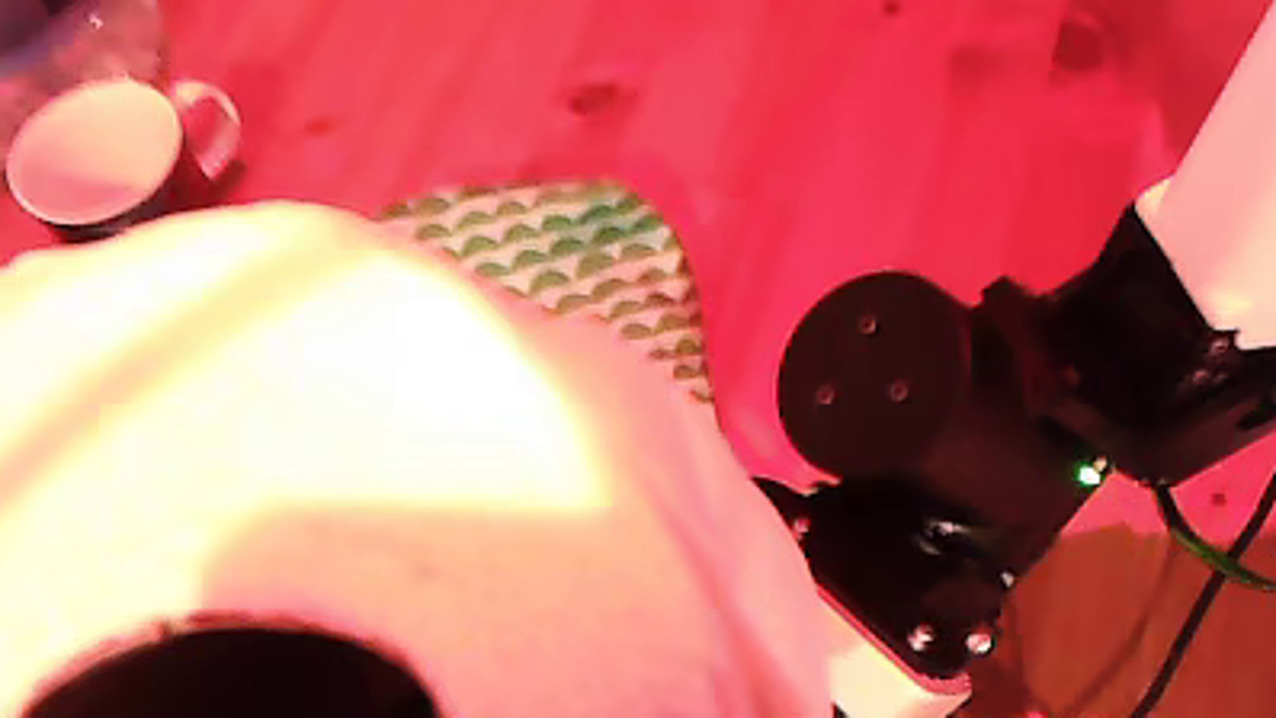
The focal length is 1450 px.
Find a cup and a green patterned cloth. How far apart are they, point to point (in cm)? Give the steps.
Cup: at (120, 152), depth ≈ 68.2 cm
Green patterned cloth: at (585, 248), depth ≈ 64.2 cm
Gap in the image plane ≈ 22.2 cm
Depth gap = 68.2 − 64.2 = 4.0 cm
Total distance = √(gap in the image plane² + depth gap²) = √(22.2² + 4.0²) = 22.6 cm
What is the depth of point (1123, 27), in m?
0.695
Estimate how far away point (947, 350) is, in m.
0.388
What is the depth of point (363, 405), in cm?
10.1
